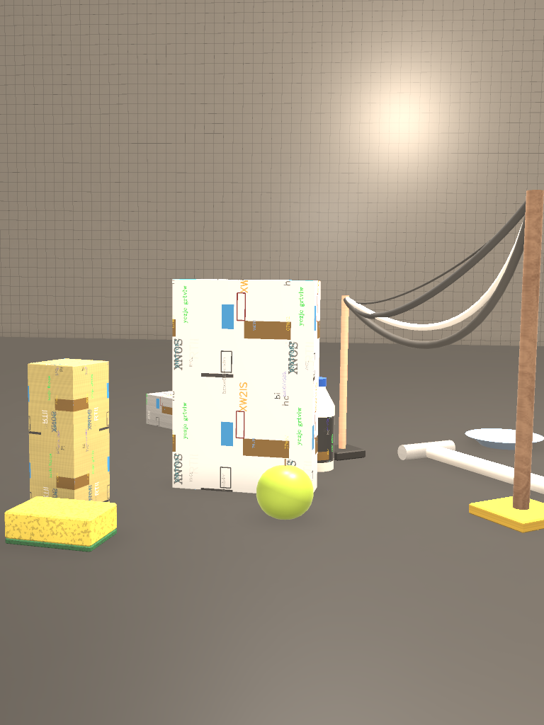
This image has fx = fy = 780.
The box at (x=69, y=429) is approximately 0.10 m in width.
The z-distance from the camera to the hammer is 1.30 m.
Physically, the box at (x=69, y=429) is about 0.18 m in length.
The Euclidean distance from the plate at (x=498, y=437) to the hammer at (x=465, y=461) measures 0.30 m.
